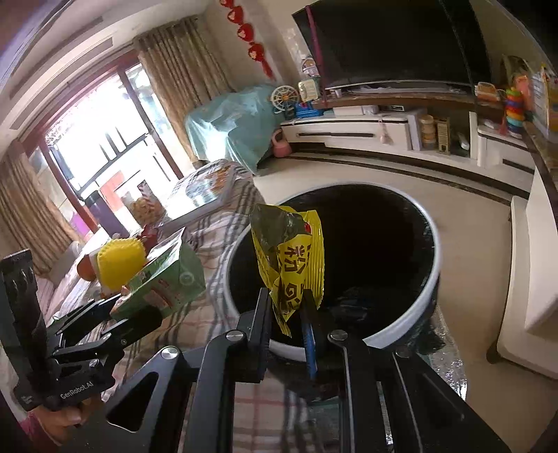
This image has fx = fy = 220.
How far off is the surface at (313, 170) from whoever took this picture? It's roughly 1.481 m from the lens.
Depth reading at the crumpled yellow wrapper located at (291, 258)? The depth is 0.107 m.
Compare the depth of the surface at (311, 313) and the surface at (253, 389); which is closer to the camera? It looks like the surface at (311, 313) is nearer.
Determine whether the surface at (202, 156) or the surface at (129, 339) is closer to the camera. The surface at (129, 339) is in front.
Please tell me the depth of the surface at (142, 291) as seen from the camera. It's 0.126 m away.
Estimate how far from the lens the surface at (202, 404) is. That's 0.043 m.
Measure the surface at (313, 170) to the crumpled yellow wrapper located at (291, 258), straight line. About 1.479 m, straight-line.
